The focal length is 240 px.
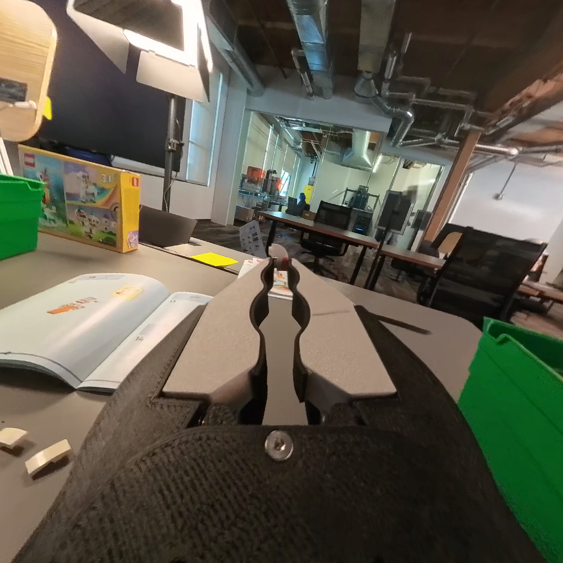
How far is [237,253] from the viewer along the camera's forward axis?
0.633m

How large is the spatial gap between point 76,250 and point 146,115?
1901mm

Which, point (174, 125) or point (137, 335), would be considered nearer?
point (137, 335)

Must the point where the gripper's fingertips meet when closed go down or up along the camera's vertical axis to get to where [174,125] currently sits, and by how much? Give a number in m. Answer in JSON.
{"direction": "up", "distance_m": 0.464}

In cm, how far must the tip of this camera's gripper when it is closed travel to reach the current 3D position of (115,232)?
41.4

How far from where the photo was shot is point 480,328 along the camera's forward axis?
1724 mm

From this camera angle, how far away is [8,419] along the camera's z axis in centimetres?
14.4

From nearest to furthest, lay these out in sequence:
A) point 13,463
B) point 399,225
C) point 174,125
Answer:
point 13,463 → point 174,125 → point 399,225

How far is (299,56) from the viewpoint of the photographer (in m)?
3.619

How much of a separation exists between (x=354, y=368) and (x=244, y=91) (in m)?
5.909

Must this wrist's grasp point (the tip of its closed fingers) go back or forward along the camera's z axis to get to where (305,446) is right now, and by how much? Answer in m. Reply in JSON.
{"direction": "back", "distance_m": 0.103}

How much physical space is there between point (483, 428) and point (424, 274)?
198.7 cm

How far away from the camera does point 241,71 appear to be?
3.974 m

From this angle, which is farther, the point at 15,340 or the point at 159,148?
the point at 159,148

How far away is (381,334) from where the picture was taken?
0.270 feet

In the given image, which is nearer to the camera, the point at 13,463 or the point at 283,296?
the point at 13,463

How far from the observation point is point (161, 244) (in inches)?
22.34

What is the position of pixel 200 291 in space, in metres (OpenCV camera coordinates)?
(-0.124, 0.016, 0.364)

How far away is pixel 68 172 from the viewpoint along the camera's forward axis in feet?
1.329

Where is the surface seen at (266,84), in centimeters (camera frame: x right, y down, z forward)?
(-29.4, -384.9, 460.4)

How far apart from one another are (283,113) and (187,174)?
2212 mm

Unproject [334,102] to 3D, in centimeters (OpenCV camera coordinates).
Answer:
(97.1, -330.9, 436.0)

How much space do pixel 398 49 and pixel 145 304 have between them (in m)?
4.492

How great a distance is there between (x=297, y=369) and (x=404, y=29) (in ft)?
14.658

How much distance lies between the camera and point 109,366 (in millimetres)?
189

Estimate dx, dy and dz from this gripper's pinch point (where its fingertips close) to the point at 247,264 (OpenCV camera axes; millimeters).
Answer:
(-77, -25, 378)

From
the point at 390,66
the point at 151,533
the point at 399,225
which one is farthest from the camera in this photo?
the point at 390,66
